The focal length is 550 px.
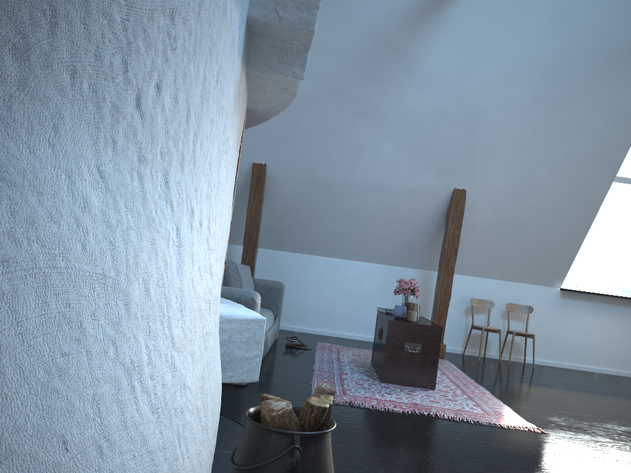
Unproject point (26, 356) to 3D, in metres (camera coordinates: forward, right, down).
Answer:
(0.64, -0.34, 0.14)

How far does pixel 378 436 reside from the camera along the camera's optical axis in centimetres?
283

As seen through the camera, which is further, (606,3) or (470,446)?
(606,3)

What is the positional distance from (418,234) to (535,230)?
51.7 inches

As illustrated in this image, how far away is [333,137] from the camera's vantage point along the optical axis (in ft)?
18.8

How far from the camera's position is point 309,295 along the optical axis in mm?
6715

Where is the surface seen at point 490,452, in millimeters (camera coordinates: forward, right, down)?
(2807, 897, 1113)

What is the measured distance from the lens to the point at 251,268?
6147 millimetres

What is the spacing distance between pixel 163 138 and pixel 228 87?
367 millimetres

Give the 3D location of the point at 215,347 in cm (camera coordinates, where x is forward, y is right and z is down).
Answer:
(138, -25, 28)

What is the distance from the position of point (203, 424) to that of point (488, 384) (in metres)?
4.19

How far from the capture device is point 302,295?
22.0 feet

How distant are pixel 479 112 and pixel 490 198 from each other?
1.04 metres

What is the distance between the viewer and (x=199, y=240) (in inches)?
46.9

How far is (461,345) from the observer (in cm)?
665

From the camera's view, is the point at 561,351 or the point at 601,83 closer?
the point at 601,83

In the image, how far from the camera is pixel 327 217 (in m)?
6.37

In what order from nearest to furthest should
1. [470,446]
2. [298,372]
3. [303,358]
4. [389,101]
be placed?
[470,446] → [298,372] → [303,358] → [389,101]

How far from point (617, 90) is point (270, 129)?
11.1 feet

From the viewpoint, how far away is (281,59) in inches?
62.2

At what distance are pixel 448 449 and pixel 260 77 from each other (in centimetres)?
210

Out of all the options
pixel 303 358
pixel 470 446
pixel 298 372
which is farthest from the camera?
pixel 303 358

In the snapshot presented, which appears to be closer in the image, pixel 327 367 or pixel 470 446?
pixel 470 446
